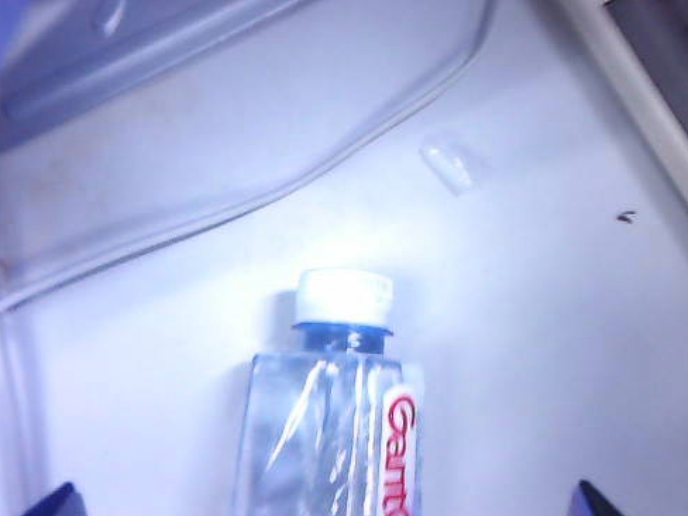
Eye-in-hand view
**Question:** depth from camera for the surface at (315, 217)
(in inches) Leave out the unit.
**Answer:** 9.4

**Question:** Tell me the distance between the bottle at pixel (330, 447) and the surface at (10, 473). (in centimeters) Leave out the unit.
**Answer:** 10.0

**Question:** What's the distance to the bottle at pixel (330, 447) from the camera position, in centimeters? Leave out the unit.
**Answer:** 18.0

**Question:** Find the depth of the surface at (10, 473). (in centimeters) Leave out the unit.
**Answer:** 20.4

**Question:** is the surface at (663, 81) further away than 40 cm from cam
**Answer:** nope

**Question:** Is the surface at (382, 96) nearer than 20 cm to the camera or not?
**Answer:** nope

